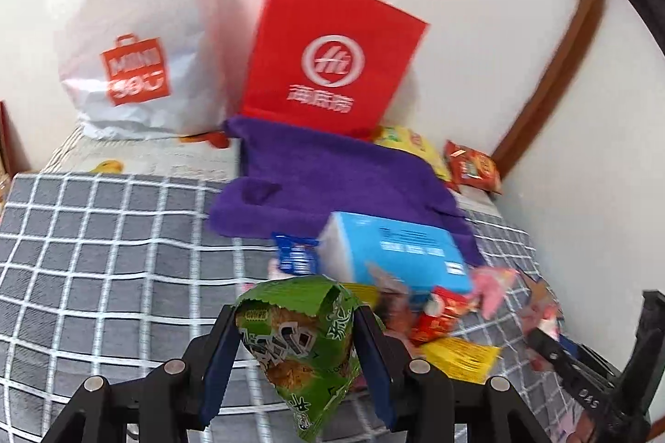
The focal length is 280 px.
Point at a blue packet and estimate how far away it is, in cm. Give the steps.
Position in the image: (296, 254)
Edge pixels: (278, 254), (317, 254)
Size in pixels = 317 − 278 = 39 px
Physical size ≈ 3.8 cm
Distance = focal length × physical size ÷ size in pixels = 280 × 3.8 ÷ 39 = 27.3 cm
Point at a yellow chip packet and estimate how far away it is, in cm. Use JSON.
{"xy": [468, 362], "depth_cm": 20.2}
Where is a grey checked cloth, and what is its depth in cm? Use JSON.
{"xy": [104, 272], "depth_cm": 21.5}
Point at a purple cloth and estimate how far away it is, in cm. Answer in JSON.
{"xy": [302, 174], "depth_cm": 38.8}
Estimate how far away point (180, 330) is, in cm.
20.9
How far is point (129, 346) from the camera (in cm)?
18.2
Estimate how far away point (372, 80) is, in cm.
37.3
